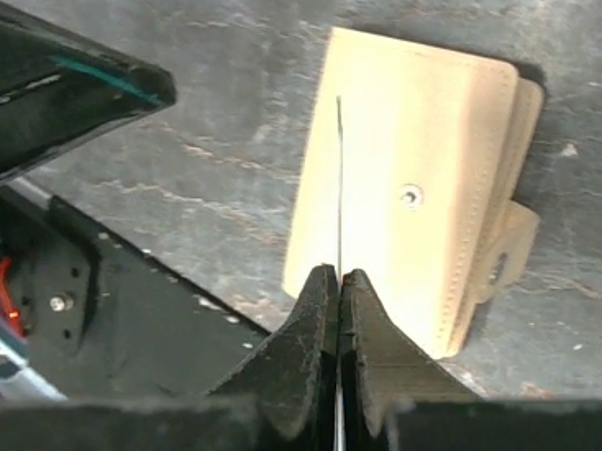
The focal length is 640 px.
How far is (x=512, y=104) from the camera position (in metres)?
0.20

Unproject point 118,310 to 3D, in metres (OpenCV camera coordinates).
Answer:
(-0.097, 0.046, 0.354)

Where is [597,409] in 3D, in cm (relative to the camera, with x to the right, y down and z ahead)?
(1.6, 1.0, 3.3)

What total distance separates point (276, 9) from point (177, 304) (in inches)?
5.99

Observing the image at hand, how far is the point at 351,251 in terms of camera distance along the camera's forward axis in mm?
239

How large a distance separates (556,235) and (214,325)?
17.0 cm

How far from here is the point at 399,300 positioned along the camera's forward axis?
0.755 ft

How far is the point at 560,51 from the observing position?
0.20m

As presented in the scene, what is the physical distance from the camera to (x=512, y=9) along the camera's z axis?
203 mm

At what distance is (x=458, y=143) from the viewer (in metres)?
0.21

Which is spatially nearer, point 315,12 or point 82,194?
point 315,12

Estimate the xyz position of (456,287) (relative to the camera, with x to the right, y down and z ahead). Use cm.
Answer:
(5.4, 2.1, 21.8)

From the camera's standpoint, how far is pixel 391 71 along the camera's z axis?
215mm

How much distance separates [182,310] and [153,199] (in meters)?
0.06

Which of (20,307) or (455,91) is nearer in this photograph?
(455,91)

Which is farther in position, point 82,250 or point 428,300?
point 82,250

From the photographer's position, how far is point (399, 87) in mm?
214

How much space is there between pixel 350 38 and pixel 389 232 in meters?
0.07

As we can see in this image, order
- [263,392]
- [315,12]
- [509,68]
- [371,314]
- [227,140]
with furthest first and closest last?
1. [227,140]
2. [315,12]
3. [509,68]
4. [371,314]
5. [263,392]

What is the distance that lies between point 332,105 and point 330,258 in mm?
58

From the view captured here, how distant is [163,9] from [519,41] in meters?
0.17

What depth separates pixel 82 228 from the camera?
0.36m

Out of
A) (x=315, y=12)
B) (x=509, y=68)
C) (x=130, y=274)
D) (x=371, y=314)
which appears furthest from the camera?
(x=130, y=274)
